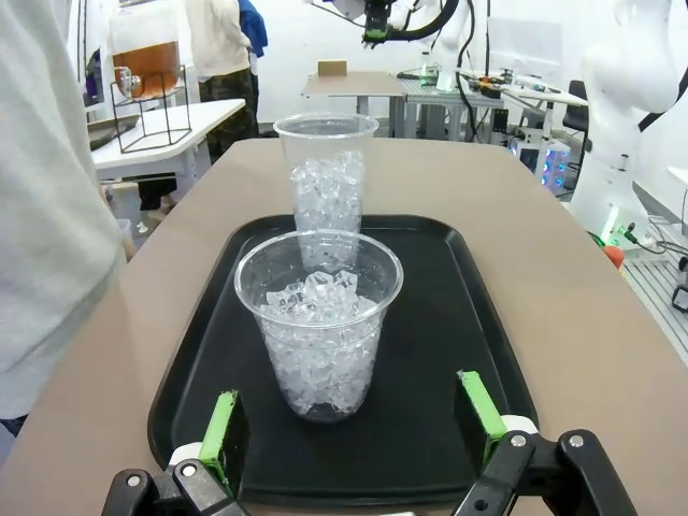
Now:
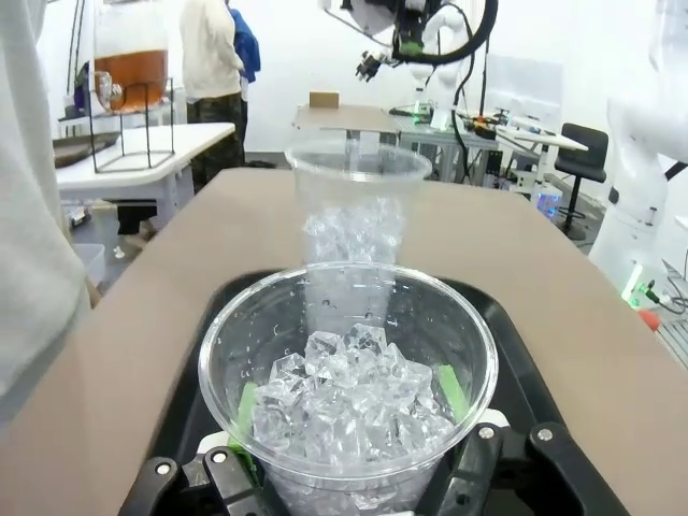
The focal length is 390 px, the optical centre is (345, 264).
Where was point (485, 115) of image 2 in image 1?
[490, 75]
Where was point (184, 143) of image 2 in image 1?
[199, 120]
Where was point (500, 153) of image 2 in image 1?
[506, 111]
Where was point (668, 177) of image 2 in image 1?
[641, 128]
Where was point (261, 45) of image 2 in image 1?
[266, 21]
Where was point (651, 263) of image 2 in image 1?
[629, 207]
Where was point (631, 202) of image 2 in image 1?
[604, 150]
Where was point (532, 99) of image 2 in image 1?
[534, 58]
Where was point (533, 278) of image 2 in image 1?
[499, 216]
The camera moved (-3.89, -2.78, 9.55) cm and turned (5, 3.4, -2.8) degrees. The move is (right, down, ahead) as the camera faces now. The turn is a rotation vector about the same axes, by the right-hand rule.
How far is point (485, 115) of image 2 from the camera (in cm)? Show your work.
In image 1: (490, 75)
Lens distortion: too large to triangulate
Depth by eye ≈ 238.4 cm
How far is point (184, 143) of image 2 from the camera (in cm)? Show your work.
In image 1: (199, 120)
Lens distortion: too large to triangulate
Depth by eye ≈ 86.1 cm
